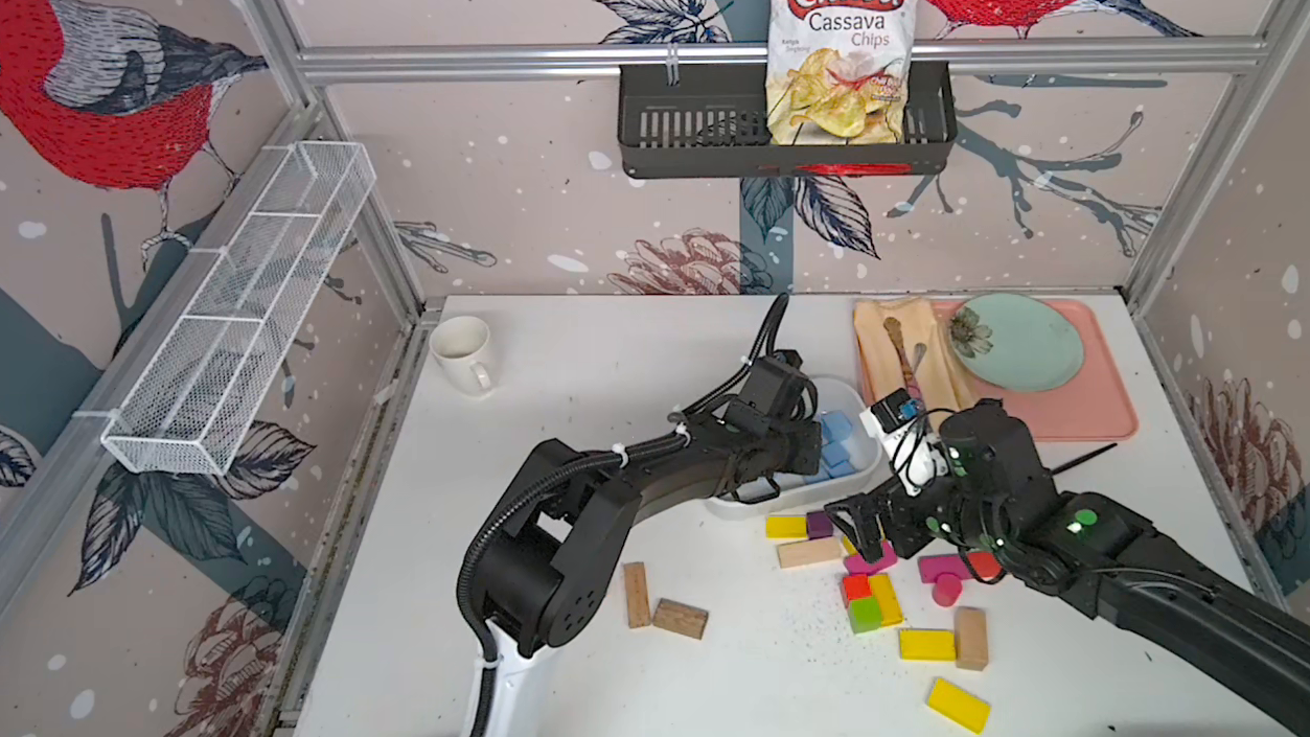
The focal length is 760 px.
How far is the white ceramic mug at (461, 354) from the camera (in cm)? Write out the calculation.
Actual size ~ 11.0 cm
Endpoints: (461, 315), (461, 393)
Size in pixels = 393 - 315 = 78 px
Distance = focal length * actual size / size in pixels = 760 * 11.0 / 78 = 107.2 cm
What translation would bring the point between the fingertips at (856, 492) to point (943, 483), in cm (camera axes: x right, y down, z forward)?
6.2, -2.7, -10.5
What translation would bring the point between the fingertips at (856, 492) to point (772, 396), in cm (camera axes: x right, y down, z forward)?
-8.9, -10.1, -1.1
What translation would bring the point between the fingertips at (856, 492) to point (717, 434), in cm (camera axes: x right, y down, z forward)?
-14.4, -6.7, -5.8
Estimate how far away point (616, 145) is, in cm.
88.8
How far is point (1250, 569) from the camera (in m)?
0.979
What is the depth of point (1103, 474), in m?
1.023
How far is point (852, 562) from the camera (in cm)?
93.1
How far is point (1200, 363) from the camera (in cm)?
112.1
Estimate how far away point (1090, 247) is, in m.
1.202
